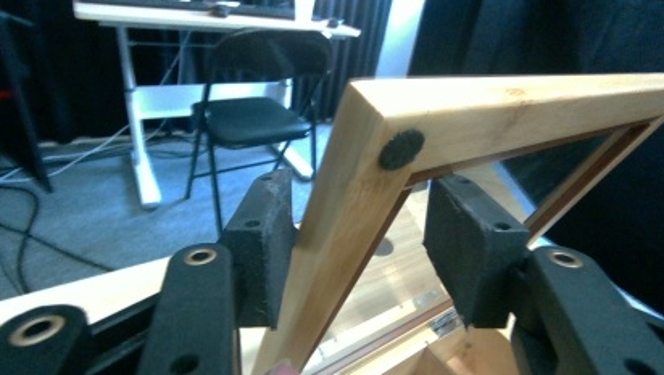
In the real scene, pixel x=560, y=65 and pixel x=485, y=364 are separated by one hundred twenty-one centimetres, point to point.
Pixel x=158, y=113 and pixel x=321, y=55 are ninety-one centimetres apart.
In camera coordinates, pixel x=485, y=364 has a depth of thirty-three centimetres.
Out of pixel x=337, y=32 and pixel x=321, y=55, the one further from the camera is pixel x=337, y=32.
